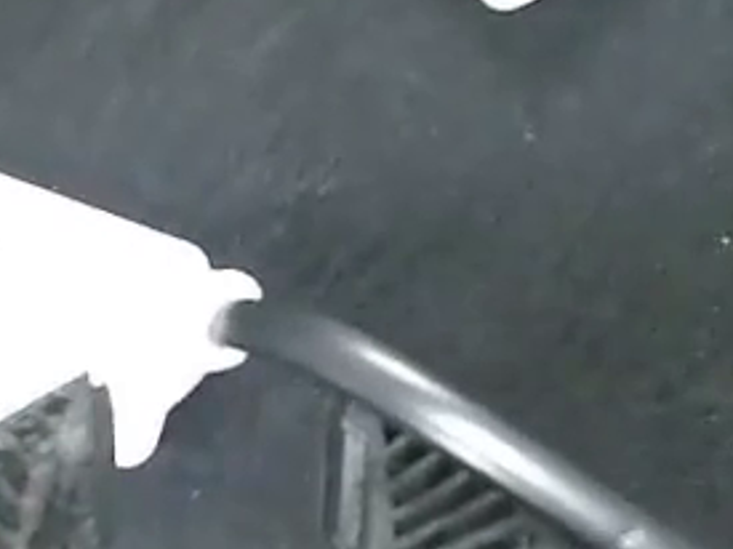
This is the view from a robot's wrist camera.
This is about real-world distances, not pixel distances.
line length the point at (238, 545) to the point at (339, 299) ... 0.04 metres
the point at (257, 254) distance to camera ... 0.17 metres
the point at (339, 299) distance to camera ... 0.17 metres
